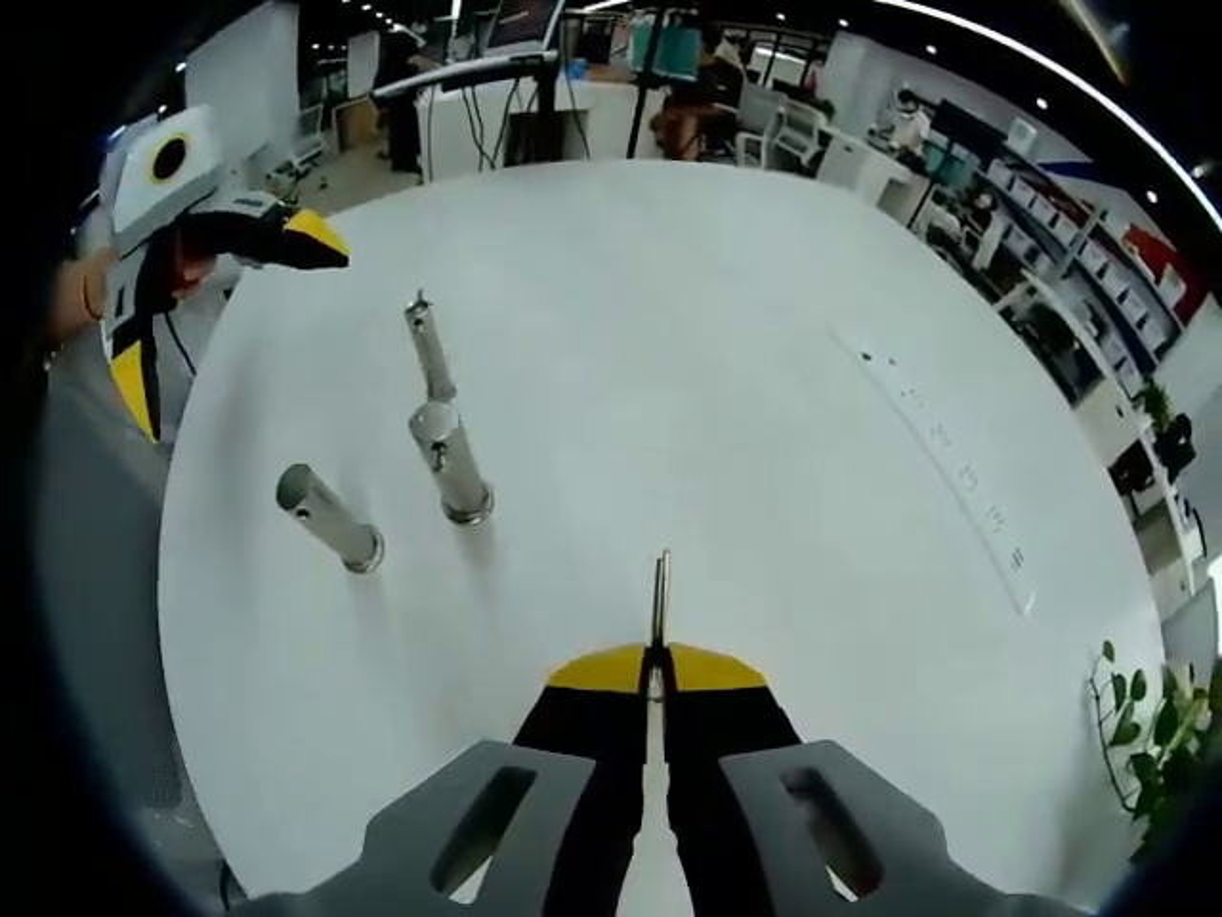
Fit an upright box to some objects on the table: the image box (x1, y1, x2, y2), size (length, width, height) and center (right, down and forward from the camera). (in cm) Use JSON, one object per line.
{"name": "silver metal cylinder", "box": [277, 464, 384, 573], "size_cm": [2.1, 1.8, 6.5], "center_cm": [-11.9, 2.8, 14.2]}
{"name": "silver metal cylinder", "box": [409, 401, 495, 525], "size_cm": [2.2, 2.0, 6.5], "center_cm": [-6.5, 0.6, 16.2]}

